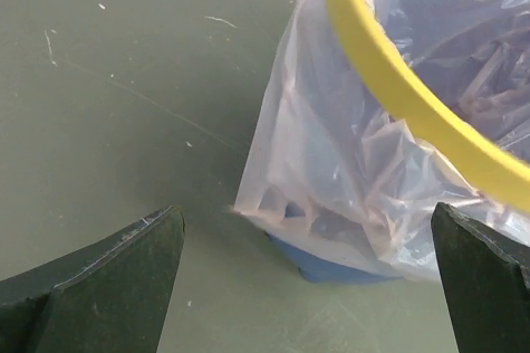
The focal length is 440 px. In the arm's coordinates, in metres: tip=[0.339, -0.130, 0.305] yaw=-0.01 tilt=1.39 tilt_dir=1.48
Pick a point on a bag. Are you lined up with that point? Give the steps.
Bag: at (339, 182)
Going straight down, the gripper lands at: (181, 328)
Offset right in the picture ≈ 0.047 m
Offset up in the picture ≈ 0.049 m
Picture right, in the arm's axes = (cos(yaw), sin(yaw)) = (cos(-0.01), sin(-0.01)) = (1.000, -0.010)
Picture up, in the arm's axes = (-sin(yaw), cos(yaw)) = (0.010, 1.000)
Move = offset right * picture right + offset up * picture up = 0.047 * (1.000, -0.010) + 0.049 * (0.010, 1.000) = (0.047, 0.049) m
Target = tip + move = (0.339, -0.130) + (0.047, 0.049) = (0.386, -0.081) m
Length of the move = sqrt(0.047^2 + 0.049^2) = 0.068 m
Lined up (within 0.02 m)? 0.068 >= 0.02, so no
